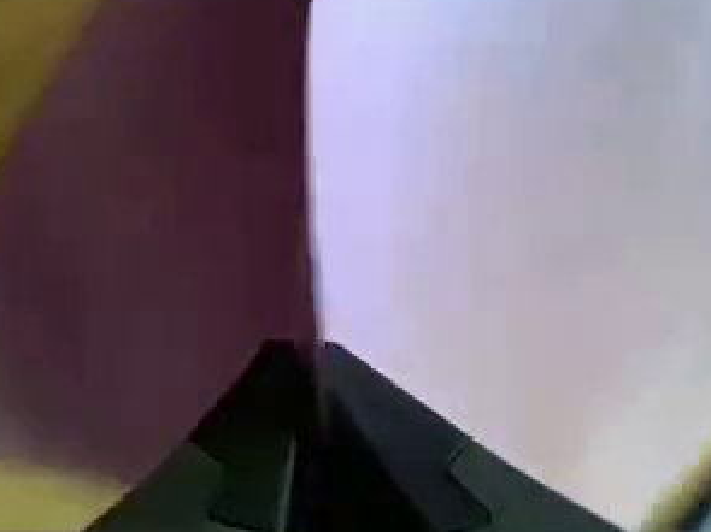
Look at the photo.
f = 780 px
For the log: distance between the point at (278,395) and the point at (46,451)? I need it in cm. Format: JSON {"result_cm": 9.6}
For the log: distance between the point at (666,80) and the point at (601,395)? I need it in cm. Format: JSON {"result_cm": 10.8}
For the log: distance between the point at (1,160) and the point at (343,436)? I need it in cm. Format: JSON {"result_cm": 8.3}
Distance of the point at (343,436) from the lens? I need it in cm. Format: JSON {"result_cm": 8.2}
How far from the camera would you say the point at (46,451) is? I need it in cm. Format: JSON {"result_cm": 15.8}
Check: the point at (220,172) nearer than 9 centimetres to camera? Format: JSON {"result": false}
